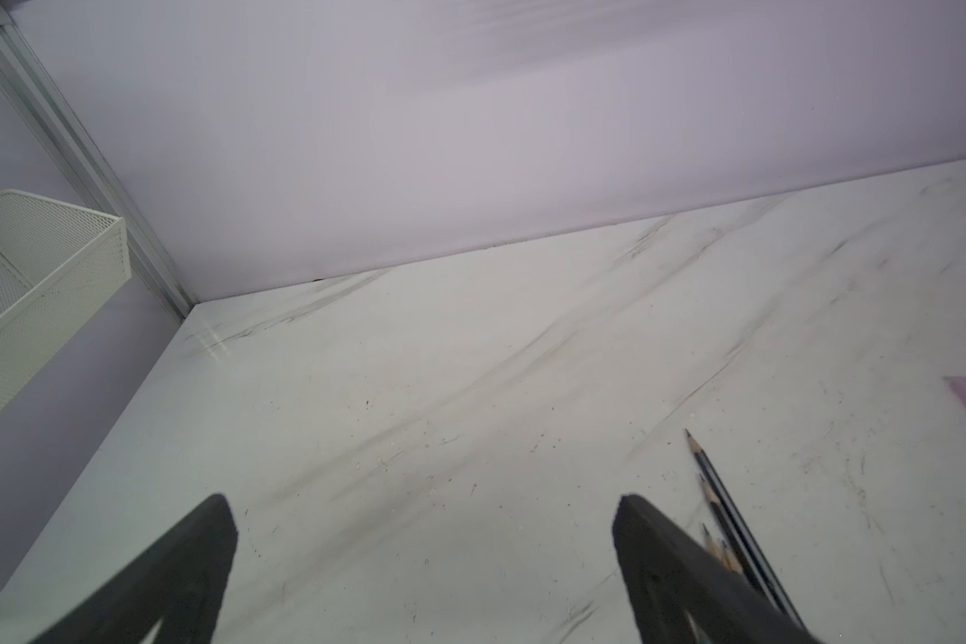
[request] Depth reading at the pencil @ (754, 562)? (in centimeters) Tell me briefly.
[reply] In camera coordinates, the pencil @ (754, 562) has a depth of 22.5 cm.
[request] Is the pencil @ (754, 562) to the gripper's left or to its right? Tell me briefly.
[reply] From the hand's current position, the pencil @ (754, 562) is to the right.
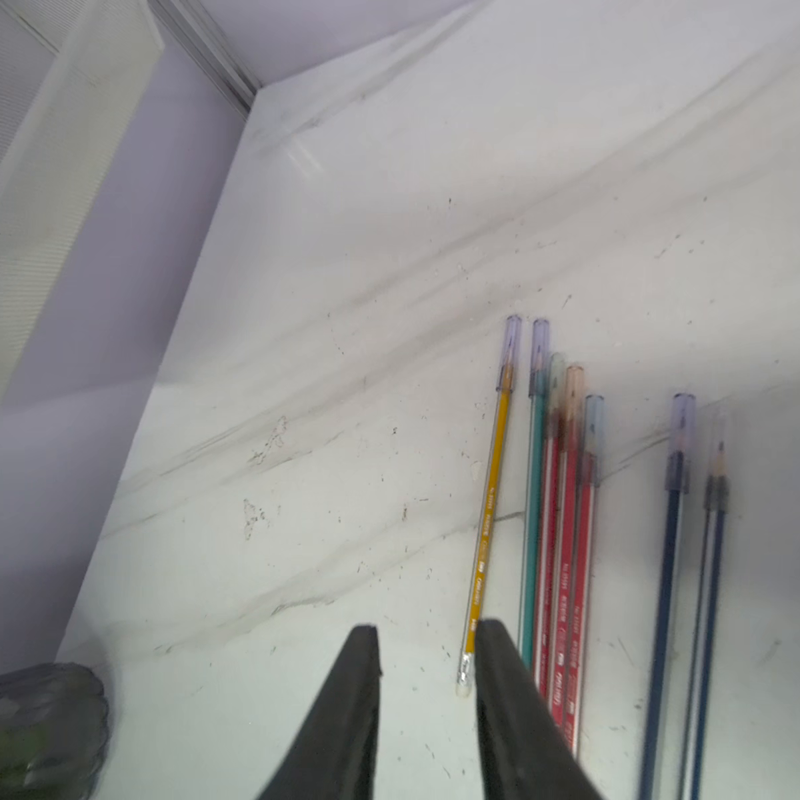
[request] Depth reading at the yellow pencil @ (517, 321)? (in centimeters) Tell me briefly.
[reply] In camera coordinates, the yellow pencil @ (517, 321) has a depth of 29.1 cm.
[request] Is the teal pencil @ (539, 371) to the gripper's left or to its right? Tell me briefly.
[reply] From the hand's current position, the teal pencil @ (539, 371) is to the right.
